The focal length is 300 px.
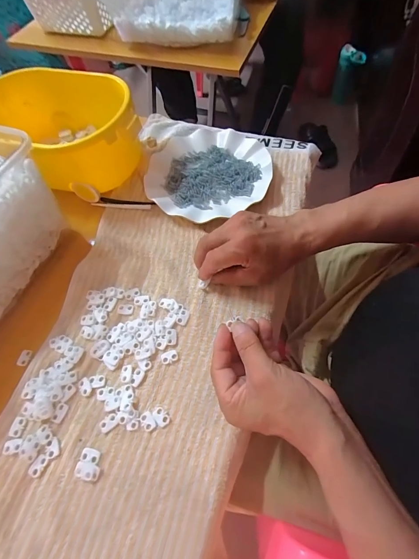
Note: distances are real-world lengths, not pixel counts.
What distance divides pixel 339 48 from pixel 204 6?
32.10 inches

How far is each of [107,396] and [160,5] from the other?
0.846m

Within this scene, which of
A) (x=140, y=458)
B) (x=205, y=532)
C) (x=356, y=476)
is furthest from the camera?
(x=140, y=458)

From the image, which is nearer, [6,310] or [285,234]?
[285,234]

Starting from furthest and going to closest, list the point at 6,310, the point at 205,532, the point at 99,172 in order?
1. the point at 99,172
2. the point at 6,310
3. the point at 205,532

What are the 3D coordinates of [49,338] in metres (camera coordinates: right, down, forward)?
(-0.183, 0.067, 0.369)

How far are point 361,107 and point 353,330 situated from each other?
1.078 metres

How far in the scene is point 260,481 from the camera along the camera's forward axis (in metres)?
0.316

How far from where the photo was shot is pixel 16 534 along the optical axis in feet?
0.945

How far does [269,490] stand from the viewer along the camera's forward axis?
30.8 cm

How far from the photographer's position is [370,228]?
13.55 inches

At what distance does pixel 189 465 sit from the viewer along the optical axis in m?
0.291

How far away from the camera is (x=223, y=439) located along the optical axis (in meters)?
0.297

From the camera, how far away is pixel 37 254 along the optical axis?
0.398 meters

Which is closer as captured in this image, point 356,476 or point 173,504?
point 356,476

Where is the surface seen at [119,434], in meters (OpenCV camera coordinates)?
(-0.088, 0.155, 0.313)

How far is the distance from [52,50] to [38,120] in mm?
373

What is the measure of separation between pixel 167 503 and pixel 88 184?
1.307ft

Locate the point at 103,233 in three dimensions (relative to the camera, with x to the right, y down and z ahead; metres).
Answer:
(-0.143, -0.065, 0.431)

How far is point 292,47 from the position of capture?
46.01 inches

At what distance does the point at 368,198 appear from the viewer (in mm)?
345

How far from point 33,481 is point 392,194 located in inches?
19.15

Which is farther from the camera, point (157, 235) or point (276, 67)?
point (276, 67)
